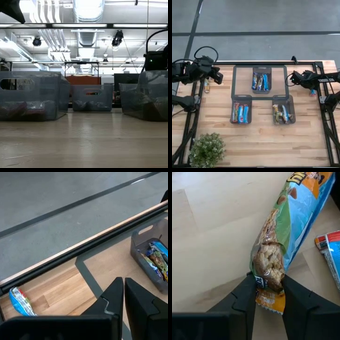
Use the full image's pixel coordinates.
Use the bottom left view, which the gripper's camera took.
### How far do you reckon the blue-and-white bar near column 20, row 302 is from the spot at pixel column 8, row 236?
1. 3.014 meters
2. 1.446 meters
2

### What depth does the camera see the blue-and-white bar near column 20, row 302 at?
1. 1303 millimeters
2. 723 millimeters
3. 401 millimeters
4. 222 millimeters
3

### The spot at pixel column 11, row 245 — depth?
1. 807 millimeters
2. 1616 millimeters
2

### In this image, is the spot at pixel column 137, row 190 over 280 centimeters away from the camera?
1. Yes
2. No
2

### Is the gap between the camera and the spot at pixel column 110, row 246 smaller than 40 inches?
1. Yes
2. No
1

